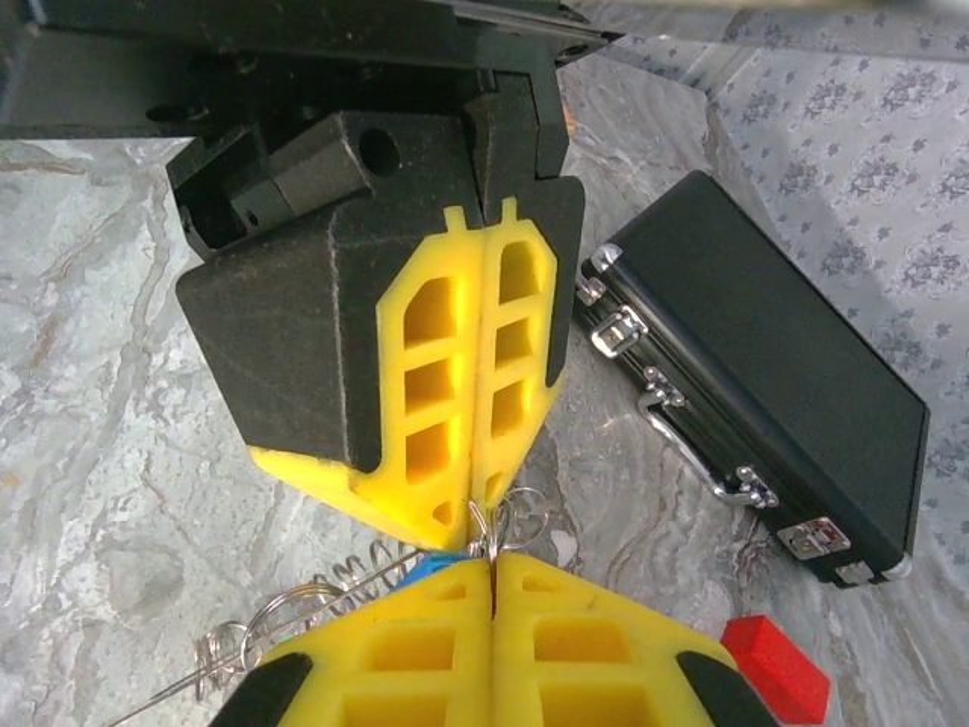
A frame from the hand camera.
(1) What's the camera's distance to the black case at (803, 427)?
Solution: about 401 mm
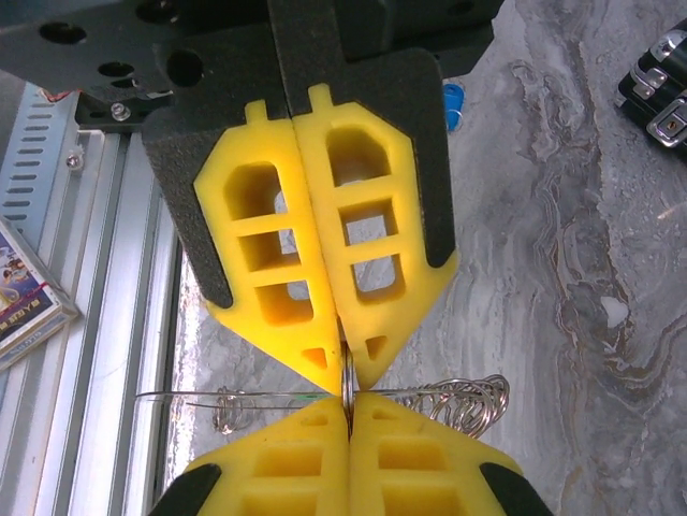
(2) What's the camera's distance to the black case at (652, 90)?
Solution: about 306 mm
